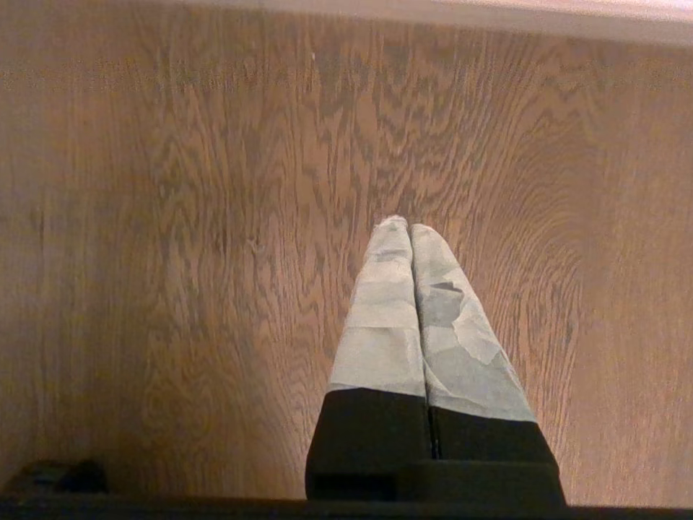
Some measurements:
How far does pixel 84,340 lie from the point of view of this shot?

roughly 22.0 inches

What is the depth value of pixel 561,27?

roughly 20.2 inches

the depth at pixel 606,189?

roughly 21.2 inches

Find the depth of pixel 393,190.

roughly 21.2 inches

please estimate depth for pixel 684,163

roughly 21.1 inches

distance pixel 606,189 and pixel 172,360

roughly 21.8 inches

